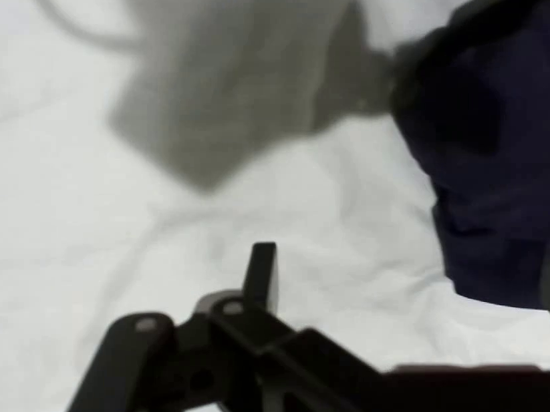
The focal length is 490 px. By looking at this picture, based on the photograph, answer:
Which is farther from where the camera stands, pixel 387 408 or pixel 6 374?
pixel 6 374

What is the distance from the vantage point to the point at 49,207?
0.312m

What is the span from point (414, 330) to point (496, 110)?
7.92 inches

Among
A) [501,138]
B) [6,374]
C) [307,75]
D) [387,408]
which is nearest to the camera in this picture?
[387,408]

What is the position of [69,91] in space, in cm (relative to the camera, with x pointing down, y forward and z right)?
(-6.4, 28.7, -11.4)

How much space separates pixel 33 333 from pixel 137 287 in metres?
0.076

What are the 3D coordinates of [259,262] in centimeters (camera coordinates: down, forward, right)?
(1.6, 14.2, -0.4)

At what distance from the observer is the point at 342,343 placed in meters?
0.373

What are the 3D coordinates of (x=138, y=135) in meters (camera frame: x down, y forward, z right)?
(-0.042, 0.299, -0.080)

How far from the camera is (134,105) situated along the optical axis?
29.2cm

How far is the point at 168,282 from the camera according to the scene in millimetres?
339

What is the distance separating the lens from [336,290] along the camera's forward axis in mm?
354

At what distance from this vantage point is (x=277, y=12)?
27.8 centimetres

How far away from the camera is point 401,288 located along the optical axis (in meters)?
0.358

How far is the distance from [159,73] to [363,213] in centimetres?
15.6

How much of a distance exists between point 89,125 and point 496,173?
22.9 centimetres

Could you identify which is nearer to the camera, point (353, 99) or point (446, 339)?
point (353, 99)

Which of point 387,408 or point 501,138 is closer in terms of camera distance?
point 387,408

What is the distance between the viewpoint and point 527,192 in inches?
9.77

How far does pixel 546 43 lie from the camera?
224mm

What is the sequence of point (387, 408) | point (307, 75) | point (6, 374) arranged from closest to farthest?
point (387, 408) < point (307, 75) < point (6, 374)

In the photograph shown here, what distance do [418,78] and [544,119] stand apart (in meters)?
0.075

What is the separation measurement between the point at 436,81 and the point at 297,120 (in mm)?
87
